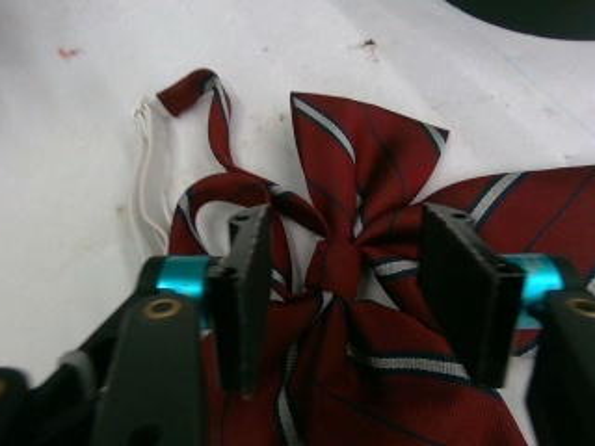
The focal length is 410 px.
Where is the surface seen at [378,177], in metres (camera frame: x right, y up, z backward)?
(0.027, 0.015, -0.134)

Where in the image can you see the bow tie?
(357, 158)

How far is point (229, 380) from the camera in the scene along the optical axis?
7.5 centimetres

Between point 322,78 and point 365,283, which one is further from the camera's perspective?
point 322,78

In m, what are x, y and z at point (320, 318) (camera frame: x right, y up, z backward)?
(0.007, -0.027, -0.114)

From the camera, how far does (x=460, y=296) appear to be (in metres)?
0.078

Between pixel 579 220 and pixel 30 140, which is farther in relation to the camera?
pixel 30 140

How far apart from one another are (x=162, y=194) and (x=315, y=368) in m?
0.086

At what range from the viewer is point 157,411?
1.83 inches

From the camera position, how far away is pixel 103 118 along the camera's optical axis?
170 mm

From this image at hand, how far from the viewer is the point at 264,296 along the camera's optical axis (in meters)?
0.088

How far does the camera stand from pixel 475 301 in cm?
7.2

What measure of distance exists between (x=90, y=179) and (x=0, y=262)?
0.043 m

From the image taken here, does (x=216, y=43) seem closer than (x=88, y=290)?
No

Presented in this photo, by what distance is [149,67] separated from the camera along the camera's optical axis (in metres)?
0.177

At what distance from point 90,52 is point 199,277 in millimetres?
161

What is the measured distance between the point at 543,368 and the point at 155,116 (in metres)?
0.145

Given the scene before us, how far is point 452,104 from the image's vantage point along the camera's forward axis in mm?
151
